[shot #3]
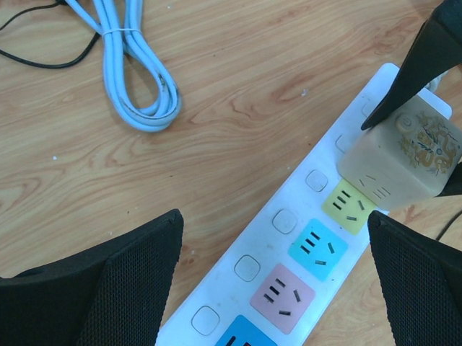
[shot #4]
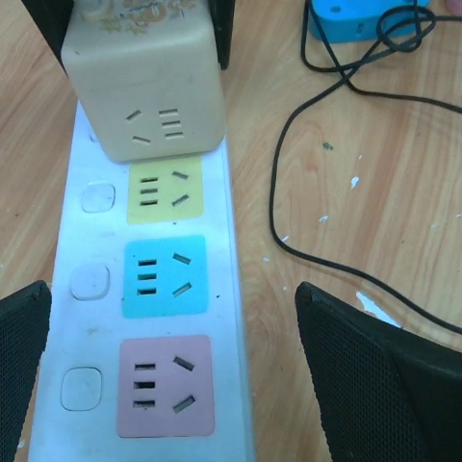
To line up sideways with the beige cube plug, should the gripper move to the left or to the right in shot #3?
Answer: right
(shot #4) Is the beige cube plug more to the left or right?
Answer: left
